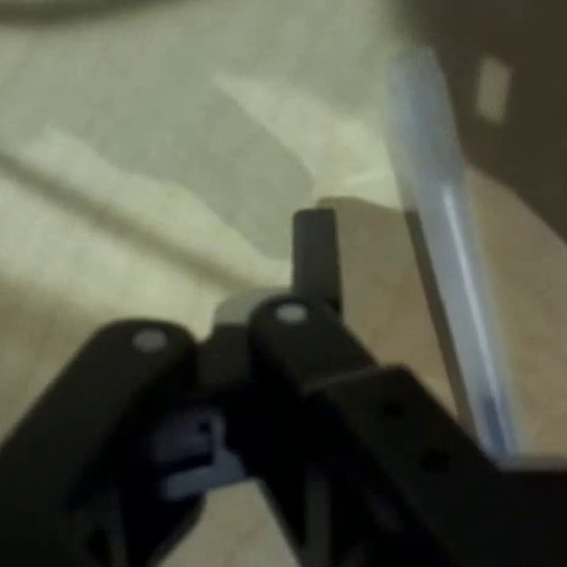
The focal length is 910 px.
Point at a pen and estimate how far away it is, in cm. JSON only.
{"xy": [451, 251], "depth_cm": 17.4}
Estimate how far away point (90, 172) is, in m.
0.18
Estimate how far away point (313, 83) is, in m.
0.16
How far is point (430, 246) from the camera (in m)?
0.17
